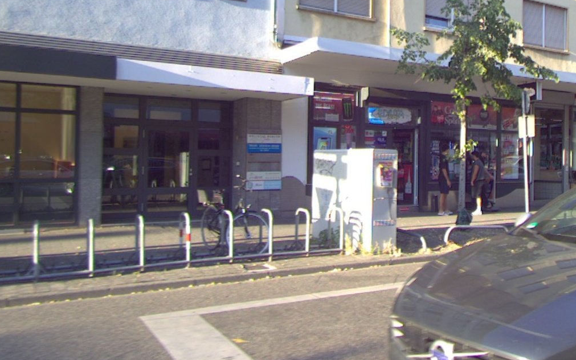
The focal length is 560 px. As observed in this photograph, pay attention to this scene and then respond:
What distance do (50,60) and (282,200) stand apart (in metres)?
5.95

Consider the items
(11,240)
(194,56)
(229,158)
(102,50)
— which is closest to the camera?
(11,240)

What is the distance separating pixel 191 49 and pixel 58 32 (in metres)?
2.58

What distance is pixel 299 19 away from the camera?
1374 centimetres

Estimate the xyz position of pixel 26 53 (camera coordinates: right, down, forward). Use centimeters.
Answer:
(-427, -202, 975)

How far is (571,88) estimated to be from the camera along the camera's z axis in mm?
17472

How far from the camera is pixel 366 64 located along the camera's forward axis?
13897mm

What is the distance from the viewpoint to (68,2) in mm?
11568

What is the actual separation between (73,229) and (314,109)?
601 cm

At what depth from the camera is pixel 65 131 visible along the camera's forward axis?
42.0ft

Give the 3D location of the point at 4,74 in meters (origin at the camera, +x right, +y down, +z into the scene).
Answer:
(-5.09, -1.87, 10.80)

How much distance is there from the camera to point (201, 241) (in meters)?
9.58

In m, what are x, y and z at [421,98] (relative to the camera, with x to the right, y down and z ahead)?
(3.67, -2.14, 15.00)

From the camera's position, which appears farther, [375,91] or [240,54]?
[375,91]

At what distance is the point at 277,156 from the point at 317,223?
139 inches

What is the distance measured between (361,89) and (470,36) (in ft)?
15.3

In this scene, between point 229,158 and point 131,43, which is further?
point 229,158

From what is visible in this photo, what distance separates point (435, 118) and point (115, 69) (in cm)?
893

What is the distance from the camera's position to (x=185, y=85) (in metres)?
11.8

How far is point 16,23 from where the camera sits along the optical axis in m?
11.2

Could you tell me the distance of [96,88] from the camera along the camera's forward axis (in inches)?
466

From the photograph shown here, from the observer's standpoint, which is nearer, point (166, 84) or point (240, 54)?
point (166, 84)

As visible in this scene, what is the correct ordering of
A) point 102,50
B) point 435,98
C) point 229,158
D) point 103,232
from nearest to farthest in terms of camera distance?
point 103,232 < point 102,50 < point 229,158 < point 435,98
